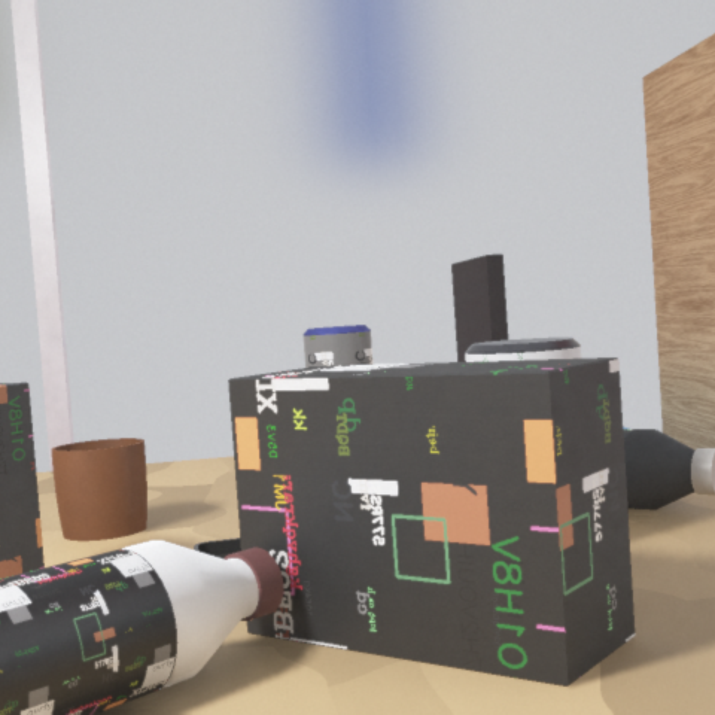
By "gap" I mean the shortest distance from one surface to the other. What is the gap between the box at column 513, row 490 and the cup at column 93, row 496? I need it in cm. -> 24cm
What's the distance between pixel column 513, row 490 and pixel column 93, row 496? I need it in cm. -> 41cm
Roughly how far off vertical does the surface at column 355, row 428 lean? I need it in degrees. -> 0°
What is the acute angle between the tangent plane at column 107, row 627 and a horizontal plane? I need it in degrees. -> 71°
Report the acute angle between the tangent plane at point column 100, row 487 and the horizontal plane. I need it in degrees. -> 88°
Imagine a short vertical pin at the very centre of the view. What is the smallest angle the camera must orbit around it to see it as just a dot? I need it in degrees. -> 87°
